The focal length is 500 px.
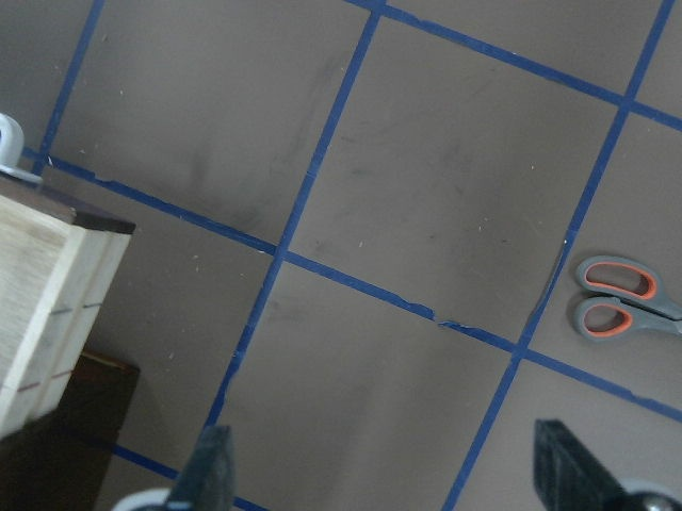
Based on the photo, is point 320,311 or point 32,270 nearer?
point 32,270

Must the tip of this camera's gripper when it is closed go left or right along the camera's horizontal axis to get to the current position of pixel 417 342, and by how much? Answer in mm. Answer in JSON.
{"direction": "right", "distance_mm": 58}

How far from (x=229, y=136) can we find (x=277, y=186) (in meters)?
0.06

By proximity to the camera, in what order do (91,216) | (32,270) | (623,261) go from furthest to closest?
(623,261), (32,270), (91,216)

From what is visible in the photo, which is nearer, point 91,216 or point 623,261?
point 91,216

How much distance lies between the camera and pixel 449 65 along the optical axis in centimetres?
44.3

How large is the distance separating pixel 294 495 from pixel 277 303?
0.19 metres

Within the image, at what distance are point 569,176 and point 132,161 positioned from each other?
0.40 meters

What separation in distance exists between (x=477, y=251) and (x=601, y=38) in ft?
0.71

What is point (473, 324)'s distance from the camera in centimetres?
45.7

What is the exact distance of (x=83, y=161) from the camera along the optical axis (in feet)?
1.53

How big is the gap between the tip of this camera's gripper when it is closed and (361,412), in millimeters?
321

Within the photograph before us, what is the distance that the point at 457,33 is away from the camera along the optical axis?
1.447 feet

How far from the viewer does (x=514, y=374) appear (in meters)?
0.46

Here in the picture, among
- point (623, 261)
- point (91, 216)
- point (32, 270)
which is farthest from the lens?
point (623, 261)

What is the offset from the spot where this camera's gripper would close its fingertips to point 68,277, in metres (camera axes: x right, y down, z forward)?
(-0.180, -0.045, 0.143)

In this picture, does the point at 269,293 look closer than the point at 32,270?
No

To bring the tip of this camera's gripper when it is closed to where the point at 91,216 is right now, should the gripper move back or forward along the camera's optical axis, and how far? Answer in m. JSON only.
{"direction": "forward", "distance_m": 0.137}

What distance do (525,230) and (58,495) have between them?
18.52 inches

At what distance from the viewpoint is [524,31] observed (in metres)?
0.44

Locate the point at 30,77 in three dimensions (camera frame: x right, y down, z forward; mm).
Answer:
(-294, -170, 464)

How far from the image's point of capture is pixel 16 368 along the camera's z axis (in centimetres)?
30.0

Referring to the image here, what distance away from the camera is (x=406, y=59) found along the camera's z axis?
44.5 cm

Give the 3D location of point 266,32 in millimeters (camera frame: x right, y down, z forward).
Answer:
(-69, -205, 450)

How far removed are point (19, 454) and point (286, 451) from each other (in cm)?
22.7

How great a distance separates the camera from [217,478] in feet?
0.42

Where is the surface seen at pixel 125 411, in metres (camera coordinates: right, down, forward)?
(-0.211, 0.150, 0.480)
